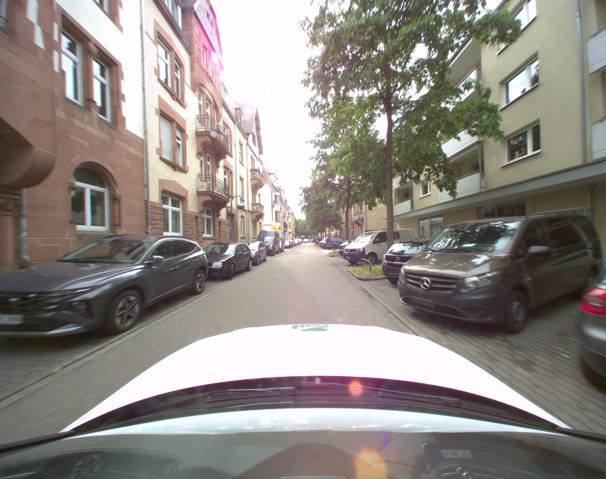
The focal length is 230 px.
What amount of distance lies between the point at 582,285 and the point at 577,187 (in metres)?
9.69

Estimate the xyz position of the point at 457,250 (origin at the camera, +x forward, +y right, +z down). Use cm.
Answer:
(429, 285, 23)

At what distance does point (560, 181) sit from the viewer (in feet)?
24.3

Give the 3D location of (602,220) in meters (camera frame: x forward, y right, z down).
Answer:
(7.51, 9.77, -0.58)

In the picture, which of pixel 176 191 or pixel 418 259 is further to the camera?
pixel 176 191

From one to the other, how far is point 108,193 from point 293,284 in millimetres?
7043

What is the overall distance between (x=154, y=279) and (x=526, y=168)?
14.3 meters

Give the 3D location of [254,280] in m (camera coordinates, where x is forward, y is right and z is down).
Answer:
(8.70, -2.01, 1.59)

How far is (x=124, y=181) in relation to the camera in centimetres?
814

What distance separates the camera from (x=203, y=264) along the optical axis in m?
6.67

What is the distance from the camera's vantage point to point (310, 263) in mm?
15199

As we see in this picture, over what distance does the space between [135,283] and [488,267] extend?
19.5 feet

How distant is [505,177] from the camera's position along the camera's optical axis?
36.2 ft

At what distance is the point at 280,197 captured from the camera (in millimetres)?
51323

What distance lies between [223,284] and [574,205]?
1303 cm

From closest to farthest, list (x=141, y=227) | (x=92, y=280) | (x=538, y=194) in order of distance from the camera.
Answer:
(x=92, y=280), (x=141, y=227), (x=538, y=194)

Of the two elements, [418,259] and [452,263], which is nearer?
[452,263]

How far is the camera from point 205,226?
15.0 metres

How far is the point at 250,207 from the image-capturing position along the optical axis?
25239 mm

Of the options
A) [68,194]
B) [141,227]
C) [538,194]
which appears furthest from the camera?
[538,194]

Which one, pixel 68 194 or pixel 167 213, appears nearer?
pixel 68 194

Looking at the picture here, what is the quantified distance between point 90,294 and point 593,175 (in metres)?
12.5

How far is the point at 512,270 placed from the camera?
366cm
